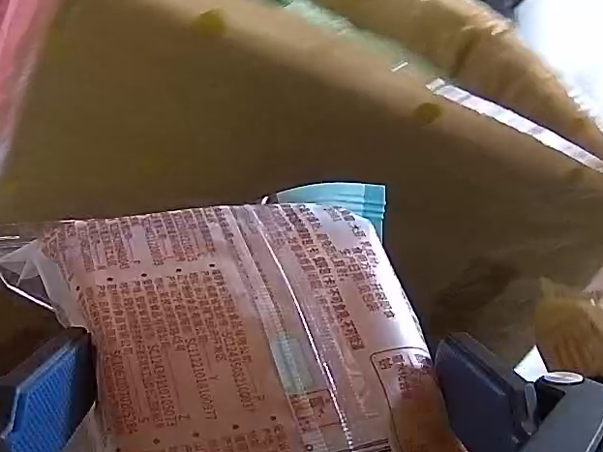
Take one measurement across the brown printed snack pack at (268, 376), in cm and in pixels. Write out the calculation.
Real span ≈ 6.5 cm
Opposite edges: (98, 395), (431, 359)
Apparent span = √((431 - 98)² + (395 - 359)²) = 335 px
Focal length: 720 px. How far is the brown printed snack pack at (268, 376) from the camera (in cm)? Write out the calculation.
Depth = focal length · real span / apparent span = 720 · 6.5 / 335 = 14.0 cm
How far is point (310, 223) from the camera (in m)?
0.154
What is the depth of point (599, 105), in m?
1.476
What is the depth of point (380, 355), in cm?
13.5
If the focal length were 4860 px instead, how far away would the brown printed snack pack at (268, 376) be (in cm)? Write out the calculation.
Depth = focal length · real span / apparent span = 4860 · 6.5 / 335 = 94.3 cm
